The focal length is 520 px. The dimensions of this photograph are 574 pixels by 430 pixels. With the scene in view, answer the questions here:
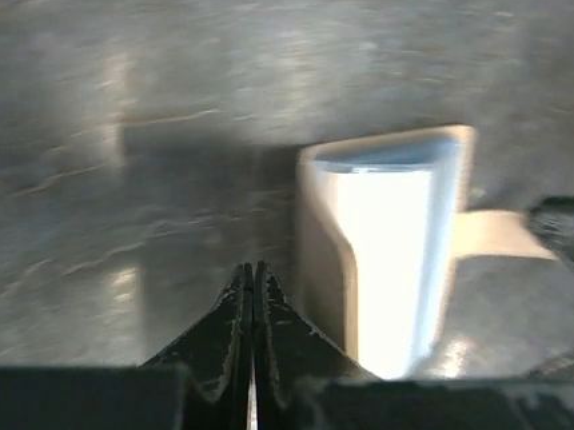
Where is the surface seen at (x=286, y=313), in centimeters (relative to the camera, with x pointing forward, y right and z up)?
(10.6, 0.0, -2.0)

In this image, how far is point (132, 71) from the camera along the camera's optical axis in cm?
13.2

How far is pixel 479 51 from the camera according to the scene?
205 mm

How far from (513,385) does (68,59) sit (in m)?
0.121

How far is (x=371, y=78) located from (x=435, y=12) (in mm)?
35

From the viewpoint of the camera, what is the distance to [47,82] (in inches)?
4.79

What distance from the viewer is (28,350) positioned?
0.463 feet

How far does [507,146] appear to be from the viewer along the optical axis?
0.237m

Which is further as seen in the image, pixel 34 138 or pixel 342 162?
pixel 342 162

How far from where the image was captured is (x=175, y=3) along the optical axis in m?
0.133

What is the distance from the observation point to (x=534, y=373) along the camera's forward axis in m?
0.333

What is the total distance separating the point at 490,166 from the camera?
235mm

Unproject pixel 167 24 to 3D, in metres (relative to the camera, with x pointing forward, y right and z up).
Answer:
(0.133, -0.031, 0.049)

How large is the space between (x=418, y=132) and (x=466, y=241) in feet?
0.220

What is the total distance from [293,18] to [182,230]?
71 mm

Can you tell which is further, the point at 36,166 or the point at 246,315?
the point at 36,166

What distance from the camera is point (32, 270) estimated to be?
134mm

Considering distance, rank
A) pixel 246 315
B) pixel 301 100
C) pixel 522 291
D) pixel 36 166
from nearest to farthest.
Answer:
pixel 246 315 < pixel 36 166 < pixel 301 100 < pixel 522 291

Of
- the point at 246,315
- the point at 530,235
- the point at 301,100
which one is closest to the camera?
the point at 246,315

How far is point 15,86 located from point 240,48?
61 mm

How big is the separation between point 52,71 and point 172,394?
111 millimetres

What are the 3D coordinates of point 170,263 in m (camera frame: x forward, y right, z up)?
(0.158, -0.036, -0.015)

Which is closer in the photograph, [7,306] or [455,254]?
[7,306]
